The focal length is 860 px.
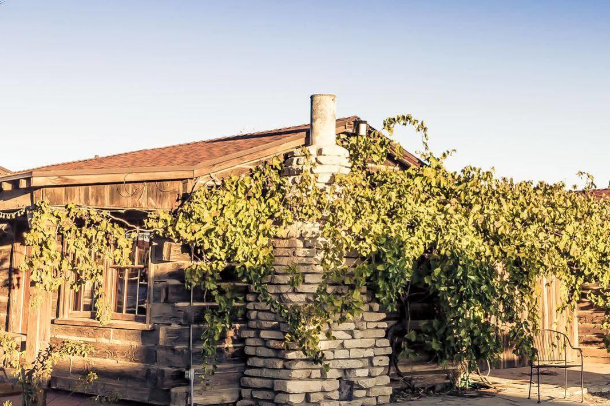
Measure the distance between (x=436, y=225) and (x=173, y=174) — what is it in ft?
11.7

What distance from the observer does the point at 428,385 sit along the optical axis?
1171 centimetres

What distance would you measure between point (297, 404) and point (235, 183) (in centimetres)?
271

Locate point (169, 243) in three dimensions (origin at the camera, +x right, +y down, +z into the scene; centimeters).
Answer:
(-158, 46, 1031)

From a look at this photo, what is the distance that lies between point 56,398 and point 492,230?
6290 millimetres

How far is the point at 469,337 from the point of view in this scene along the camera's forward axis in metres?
11.4

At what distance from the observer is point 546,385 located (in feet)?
40.5

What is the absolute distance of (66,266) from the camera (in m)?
10.4

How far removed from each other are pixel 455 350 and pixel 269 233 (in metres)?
3.12

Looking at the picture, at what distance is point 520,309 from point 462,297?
1.15 meters

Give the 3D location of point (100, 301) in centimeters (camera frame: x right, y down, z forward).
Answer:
(-251, 120, 1101)

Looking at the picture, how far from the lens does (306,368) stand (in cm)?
1002

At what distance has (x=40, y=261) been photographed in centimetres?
1027

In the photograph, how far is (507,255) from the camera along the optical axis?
12.1m

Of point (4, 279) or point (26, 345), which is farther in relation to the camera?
point (4, 279)

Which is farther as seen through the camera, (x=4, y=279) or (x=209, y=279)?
(x=4, y=279)

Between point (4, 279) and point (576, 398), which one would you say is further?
point (4, 279)

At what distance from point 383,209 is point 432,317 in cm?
200

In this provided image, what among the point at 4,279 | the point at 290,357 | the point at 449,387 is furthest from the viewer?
the point at 4,279

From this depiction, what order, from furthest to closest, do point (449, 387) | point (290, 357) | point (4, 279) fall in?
point (4, 279), point (449, 387), point (290, 357)

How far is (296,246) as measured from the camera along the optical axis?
1029cm

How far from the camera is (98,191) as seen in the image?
37.0 ft

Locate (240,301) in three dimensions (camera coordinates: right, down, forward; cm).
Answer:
(-76, 116, 1043)
